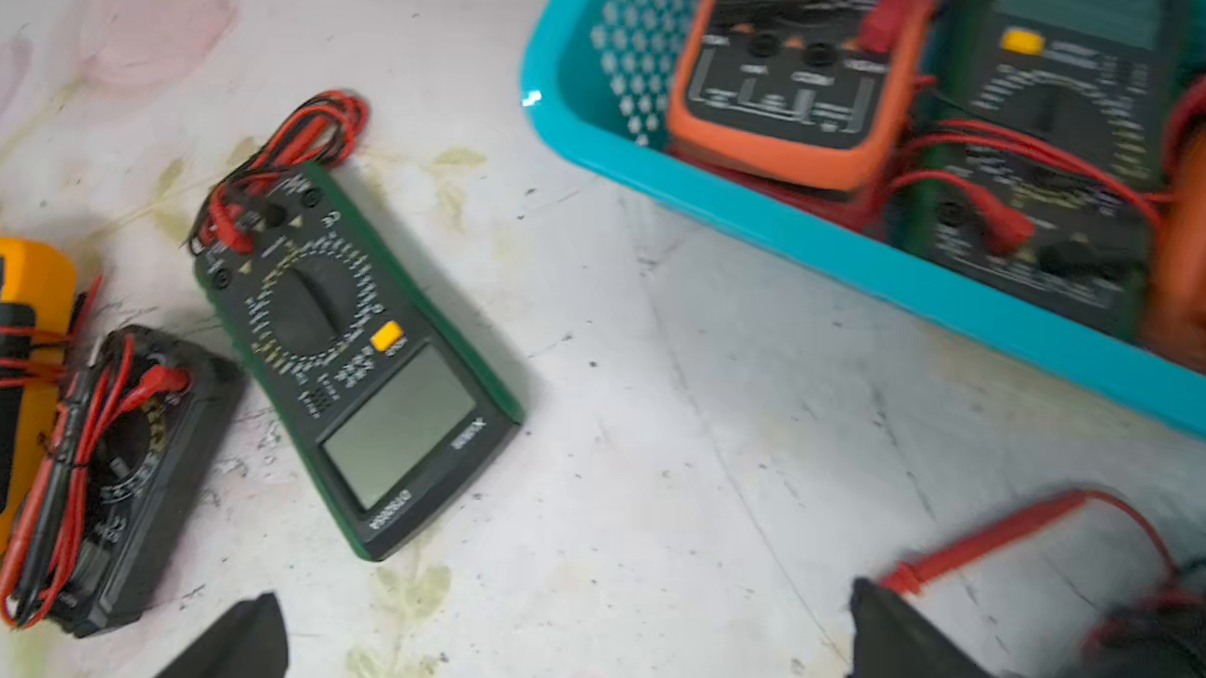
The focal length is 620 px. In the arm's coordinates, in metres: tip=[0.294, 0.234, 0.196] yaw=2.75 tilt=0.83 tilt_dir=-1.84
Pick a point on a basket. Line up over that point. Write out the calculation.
Basket: pixel (638, 166)
Going straight down, the gripper lands at: (618, 564)
Error right in the image ≈ 0.014 m
Error up in the image ≈ 0.112 m
Image right, in the arm's axes = (cos(yaw), sin(yaw)) = (cos(2.75), sin(2.75)) = (-0.924, 0.382)
Image up, in the arm's axes = (-sin(yaw), cos(yaw)) = (-0.382, -0.924)
Move = error right × image right + error up × image up = 0.014 × (-0.924, 0.382) + 0.112 × (-0.382, -0.924) = (-0.056, -0.098) m
Goal = tip + move = (0.294, 0.234) + (-0.056, -0.098) = (0.238, 0.136) m
Length of the move = √((-0.056)² + (-0.098)²) = 0.113 m
Lined up before moving (within 0.02 m)? 0.113 ≥ 0.02, so no
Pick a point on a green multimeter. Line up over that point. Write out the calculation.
Green multimeter: pixel (360, 355)
Going straight down, the gripper lands at: (618, 564)
Error right in the image ≈ -0.111 m
Error up in the image ≈ 0.080 m
Image right, in the arm's axes = (cos(yaw), sin(yaw)) = (cos(2.75), sin(2.75)) = (-0.924, 0.382)
Image up, in the arm's axes = (-sin(yaw), cos(yaw)) = (-0.382, -0.924)
Move = error right × image right + error up × image up = -0.111 × (-0.924, 0.382) + 0.080 × (-0.382, -0.924) = (0.072, -0.116) m
Goal = tip + move = (0.294, 0.234) + (0.072, -0.116) = (0.366, 0.118) m
Length of the move = √(0.072² + (-0.116)²) = 0.137 m
Lined up before moving (within 0.02 m)? 0.137 ≥ 0.02, so no
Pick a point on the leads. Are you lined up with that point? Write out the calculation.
Leads: pixel (289, 132)
Going straight down, the gripper lands at: (618, 564)
Error right in the image ≈ -0.171 m
Error up in the image ≈ 0.199 m
Image right, in the arm's axes = (cos(yaw), sin(yaw)) = (cos(2.75), sin(2.75)) = (-0.924, 0.382)
Image up, in the arm's axes = (-sin(yaw), cos(yaw)) = (-0.382, -0.924)
Move = error right × image right + error up × image up = -0.171 × (-0.924, 0.382) + 0.199 × (-0.382, -0.924) = (0.082, -0.249) m
Goal = tip + move = (0.294, 0.234) + (0.082, -0.249) = (0.376, -0.015) m
Length of the move = √(0.082² + (-0.249)²) = 0.262 m
Lined up (within 0.02 m)? 0.262 ≥ 0.02, so no
